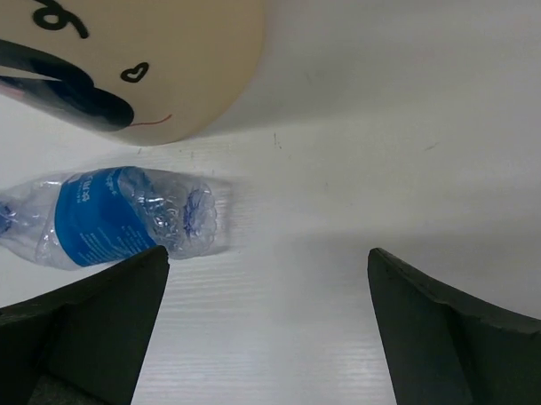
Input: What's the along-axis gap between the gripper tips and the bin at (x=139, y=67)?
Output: 0.084 meters from the fingertips.
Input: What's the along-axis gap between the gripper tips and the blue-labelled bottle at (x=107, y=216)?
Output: 0.066 meters from the fingertips.
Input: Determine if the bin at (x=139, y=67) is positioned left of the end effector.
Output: yes
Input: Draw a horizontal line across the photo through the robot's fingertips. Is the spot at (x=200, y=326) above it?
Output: No.
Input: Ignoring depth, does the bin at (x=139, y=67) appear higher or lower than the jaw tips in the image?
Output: In the image, the bin at (x=139, y=67) appears higher than the jaw tips.
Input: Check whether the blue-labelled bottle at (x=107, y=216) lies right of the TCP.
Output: no
